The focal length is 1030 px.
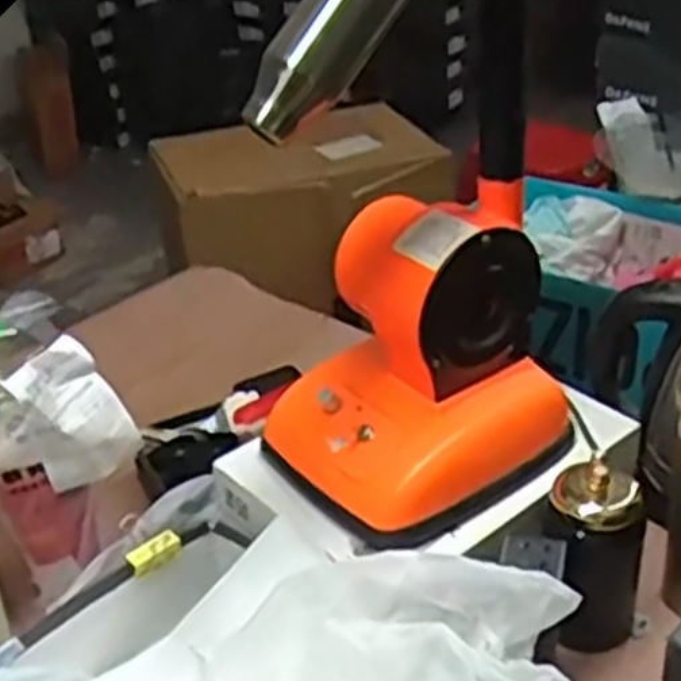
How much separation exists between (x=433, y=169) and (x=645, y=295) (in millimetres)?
879

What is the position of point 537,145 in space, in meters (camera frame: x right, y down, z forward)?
(0.388, -0.386, 1.999)

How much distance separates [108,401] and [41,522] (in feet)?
0.375

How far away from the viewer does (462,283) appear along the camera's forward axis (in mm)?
762

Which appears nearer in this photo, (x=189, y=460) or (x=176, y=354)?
(x=189, y=460)

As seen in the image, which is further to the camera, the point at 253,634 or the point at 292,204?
the point at 292,204

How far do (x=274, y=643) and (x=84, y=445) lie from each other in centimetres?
23.0

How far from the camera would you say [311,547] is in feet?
2.539

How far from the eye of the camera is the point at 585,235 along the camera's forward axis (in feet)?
3.776

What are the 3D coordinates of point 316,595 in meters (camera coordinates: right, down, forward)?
(-0.015, 0.168, 0.685)

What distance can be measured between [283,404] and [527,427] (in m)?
0.204

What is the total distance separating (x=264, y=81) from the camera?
618 millimetres

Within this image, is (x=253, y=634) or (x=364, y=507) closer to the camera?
(x=253, y=634)

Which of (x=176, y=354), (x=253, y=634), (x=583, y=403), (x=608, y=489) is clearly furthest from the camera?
(x=176, y=354)

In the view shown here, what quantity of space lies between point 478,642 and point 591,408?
0.293 m

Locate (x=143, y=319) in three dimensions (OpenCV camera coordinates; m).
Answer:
(-0.236, -0.026, 1.251)

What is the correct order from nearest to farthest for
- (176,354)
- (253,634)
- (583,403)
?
(253,634)
(583,403)
(176,354)

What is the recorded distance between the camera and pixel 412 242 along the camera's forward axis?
75.4 cm

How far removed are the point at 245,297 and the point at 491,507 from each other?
0.563 m

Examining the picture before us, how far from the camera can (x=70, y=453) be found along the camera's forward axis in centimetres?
78.0

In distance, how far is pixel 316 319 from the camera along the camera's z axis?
1238 millimetres

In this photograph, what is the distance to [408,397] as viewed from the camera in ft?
2.566

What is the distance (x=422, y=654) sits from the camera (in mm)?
635
